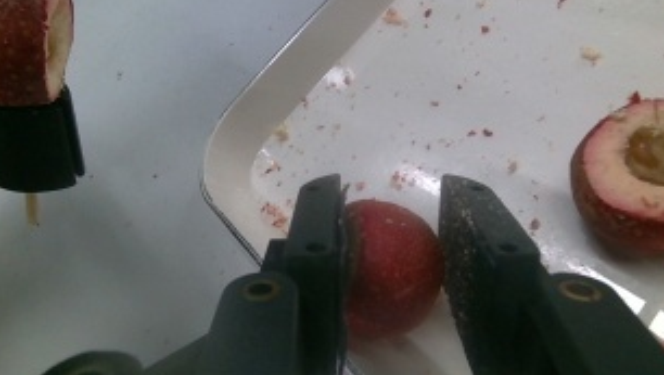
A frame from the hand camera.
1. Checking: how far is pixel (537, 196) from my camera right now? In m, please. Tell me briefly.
The distance between the lens and pixel (537, 196) is 0.112 metres.
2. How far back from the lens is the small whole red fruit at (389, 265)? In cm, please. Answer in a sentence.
Relative to the camera, the small whole red fruit at (389, 265) sits at a depth of 8.5 centimetres.
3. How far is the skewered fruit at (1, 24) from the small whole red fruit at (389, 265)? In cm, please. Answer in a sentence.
distance from the skewered fruit at (1, 24) to the small whole red fruit at (389, 265) is roughly 8.1 centimetres
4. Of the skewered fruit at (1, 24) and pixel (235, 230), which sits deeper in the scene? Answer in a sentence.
In terms of distance to the camera, between the skewered fruit at (1, 24) and pixel (235, 230) the larger belongs to pixel (235, 230).
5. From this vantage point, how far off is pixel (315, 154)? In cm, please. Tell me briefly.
From the lens, pixel (315, 154) is about 15.8 centimetres away.
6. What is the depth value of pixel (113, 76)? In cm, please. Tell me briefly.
Looking through the camera, pixel (113, 76) is about 27.7 centimetres away.
